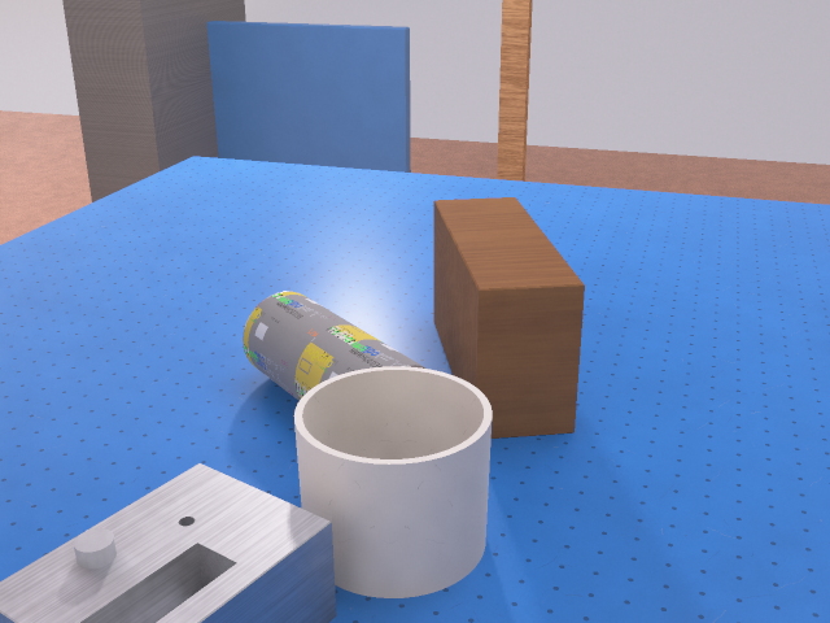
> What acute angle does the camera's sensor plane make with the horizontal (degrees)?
67
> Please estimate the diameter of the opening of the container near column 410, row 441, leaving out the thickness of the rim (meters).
0.078
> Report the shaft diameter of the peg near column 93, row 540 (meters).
0.014
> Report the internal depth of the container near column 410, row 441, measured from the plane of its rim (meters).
0.064
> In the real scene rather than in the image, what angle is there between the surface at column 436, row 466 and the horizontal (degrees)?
90
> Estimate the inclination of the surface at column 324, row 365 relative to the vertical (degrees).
41
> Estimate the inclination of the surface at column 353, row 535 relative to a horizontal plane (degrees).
89
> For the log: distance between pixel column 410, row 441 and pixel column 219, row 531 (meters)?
0.122
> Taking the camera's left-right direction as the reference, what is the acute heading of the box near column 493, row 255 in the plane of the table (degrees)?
83
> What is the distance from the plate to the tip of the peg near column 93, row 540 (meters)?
0.007
